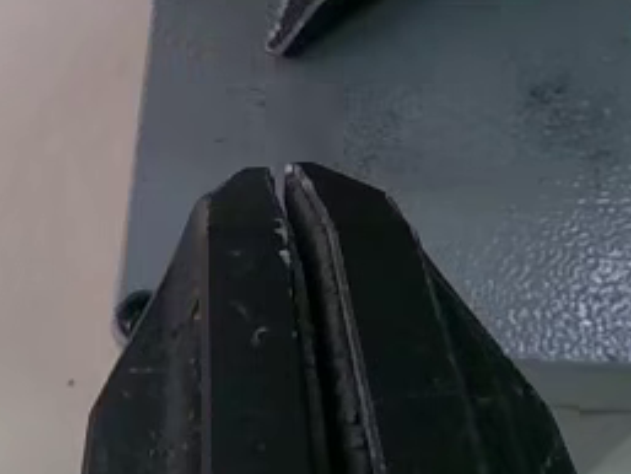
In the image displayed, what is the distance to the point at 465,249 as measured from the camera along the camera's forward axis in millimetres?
128

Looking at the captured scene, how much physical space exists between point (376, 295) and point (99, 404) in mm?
21

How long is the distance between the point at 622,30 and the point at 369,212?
7.8 centimetres

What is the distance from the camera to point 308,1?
0.442 feet

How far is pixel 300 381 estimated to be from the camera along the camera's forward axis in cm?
6.5

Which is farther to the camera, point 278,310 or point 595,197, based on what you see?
point 595,197

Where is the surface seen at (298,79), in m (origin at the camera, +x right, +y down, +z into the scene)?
(-0.002, -0.022, 0.135)

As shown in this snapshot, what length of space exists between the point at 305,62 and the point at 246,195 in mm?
59

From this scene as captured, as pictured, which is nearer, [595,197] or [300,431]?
[300,431]

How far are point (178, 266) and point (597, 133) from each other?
0.263ft

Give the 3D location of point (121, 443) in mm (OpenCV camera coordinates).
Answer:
(-13, 13, 64)

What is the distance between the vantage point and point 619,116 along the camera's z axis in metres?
0.138

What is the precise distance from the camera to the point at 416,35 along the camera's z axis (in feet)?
0.455

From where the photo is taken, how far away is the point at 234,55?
0.447ft

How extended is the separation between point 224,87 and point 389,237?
0.064 metres

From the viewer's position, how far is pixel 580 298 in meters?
0.128

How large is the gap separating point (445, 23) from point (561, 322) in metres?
0.045

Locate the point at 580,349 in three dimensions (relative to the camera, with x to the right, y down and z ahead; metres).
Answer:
(0.032, 0.013, 0.125)

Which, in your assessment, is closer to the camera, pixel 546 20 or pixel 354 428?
pixel 354 428

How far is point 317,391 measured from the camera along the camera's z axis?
0.067 meters

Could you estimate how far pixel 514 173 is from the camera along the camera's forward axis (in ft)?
0.433
